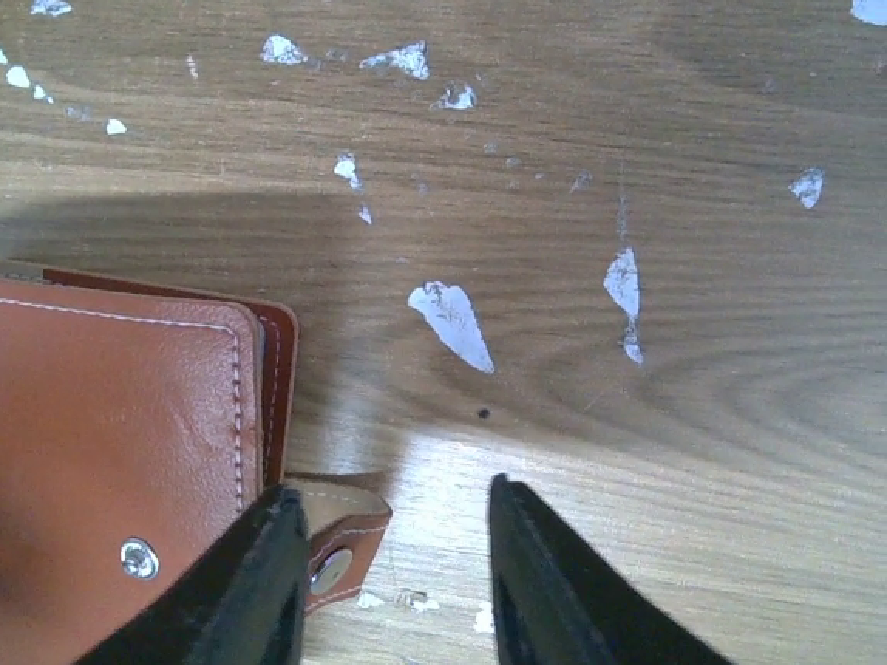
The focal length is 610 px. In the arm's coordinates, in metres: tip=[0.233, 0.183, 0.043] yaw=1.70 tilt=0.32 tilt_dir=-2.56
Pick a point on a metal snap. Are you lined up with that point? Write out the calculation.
Metal snap: at (336, 565)
Spot straight below the gripper: (421, 434)
Error right in the picture ≈ -0.016 m
Error up in the picture ≈ -0.023 m
Picture right, in the arm's axes = (cos(yaw), sin(yaw)) = (cos(1.70), sin(1.70)) = (-0.129, 0.992)
Picture up, in the arm's axes = (-sin(yaw), cos(yaw)) = (-0.992, -0.129)
Move = error right × picture right + error up × picture up = -0.016 × (-0.129, 0.992) + (-0.023) × (-0.992, -0.129) = (0.025, -0.013) m
Target = tip + move = (0.233, 0.183) + (0.025, -0.013) = (0.258, 0.170) m
Distance to move = √(0.025² + (-0.013)²) = 0.028 m
Lined up (within 0.02 m)? 0.028 ≥ 0.02, so no
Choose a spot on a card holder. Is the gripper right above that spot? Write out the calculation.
Card holder: at (119, 407)
Spot straight below the gripper: (421, 434)
Error right in the picture ≈ -0.052 m
Error up in the picture ≈ 0.014 m
Picture right, in the arm's axes = (cos(yaw), sin(yaw)) = (cos(1.70), sin(1.70)) = (-0.129, 0.992)
Picture up, in the arm's axes = (-sin(yaw), cos(yaw)) = (-0.992, -0.129)
Move = error right × picture right + error up × picture up = -0.052 × (-0.129, 0.992) + 0.014 × (-0.992, -0.129) = (-0.007, -0.053) m
Target = tip + move = (0.233, 0.183) + (-0.007, -0.053) = (0.226, 0.130) m
Distance to move = √((-0.007)² + (-0.053)²) = 0.053 m
Lined up (within 0.02 m)? 0.053 ≥ 0.02, so no
